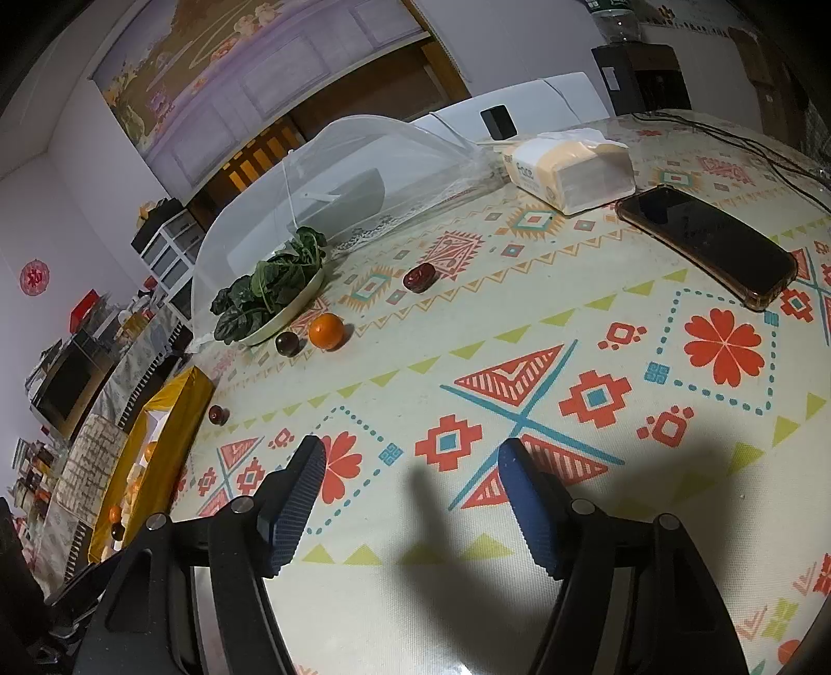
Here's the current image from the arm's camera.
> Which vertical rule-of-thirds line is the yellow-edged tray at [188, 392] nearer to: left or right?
left
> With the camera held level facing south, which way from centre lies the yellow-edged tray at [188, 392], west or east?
east
